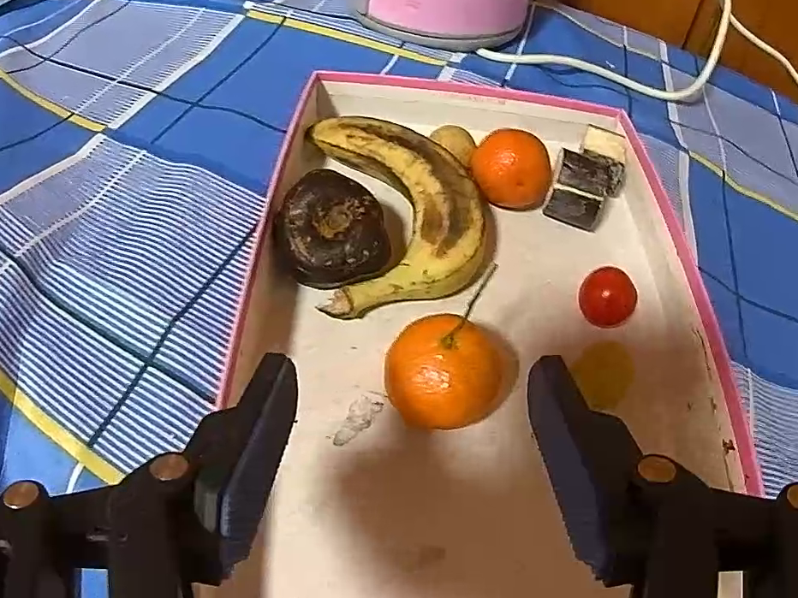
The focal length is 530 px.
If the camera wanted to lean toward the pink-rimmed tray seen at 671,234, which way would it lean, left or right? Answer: right
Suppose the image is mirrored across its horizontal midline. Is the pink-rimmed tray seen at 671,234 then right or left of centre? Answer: right
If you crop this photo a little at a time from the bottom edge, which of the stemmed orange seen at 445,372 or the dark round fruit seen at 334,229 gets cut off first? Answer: the stemmed orange
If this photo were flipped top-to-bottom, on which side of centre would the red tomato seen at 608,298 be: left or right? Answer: right
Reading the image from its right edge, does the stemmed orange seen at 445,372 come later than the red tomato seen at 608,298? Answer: yes
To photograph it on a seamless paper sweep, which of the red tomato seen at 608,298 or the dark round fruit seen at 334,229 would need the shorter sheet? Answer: the red tomato
